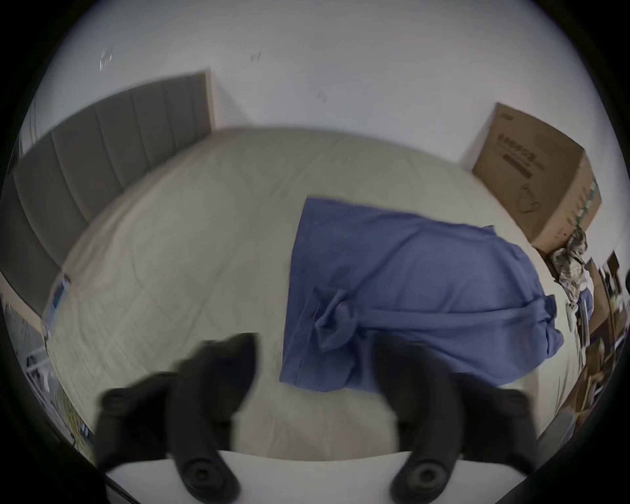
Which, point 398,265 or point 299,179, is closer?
point 398,265

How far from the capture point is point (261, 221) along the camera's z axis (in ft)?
0.989

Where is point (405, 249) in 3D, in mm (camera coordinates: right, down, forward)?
(147, -5, 283)

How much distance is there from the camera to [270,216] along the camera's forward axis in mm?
311

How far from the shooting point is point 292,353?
0.170 m

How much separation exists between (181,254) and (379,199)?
1.281 ft

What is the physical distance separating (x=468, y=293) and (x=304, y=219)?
0.993 ft

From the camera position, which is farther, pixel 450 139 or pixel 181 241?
pixel 450 139

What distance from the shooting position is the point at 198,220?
29.4 cm

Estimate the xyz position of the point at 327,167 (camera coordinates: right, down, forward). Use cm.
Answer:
(3.2, -22.6, 46.1)

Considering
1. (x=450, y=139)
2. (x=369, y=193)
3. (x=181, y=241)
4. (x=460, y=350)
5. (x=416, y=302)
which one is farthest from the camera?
(x=450, y=139)

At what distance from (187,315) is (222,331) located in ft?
0.175

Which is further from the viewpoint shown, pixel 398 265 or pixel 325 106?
pixel 325 106

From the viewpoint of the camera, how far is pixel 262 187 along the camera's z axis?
37.3 centimetres

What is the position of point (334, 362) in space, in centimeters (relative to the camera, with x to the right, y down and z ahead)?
(1.9, 11.0, 16.6)

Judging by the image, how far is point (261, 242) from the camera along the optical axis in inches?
10.62

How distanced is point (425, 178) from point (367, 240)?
414mm

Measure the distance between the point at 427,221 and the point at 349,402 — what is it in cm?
35.2

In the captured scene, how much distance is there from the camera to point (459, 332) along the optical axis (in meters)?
0.165

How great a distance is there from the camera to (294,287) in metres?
0.225

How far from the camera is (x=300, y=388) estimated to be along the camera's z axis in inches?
6.00

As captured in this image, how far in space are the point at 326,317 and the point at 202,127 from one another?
3.391 feet

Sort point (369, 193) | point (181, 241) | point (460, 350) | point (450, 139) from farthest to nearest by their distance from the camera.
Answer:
point (450, 139), point (369, 193), point (181, 241), point (460, 350)
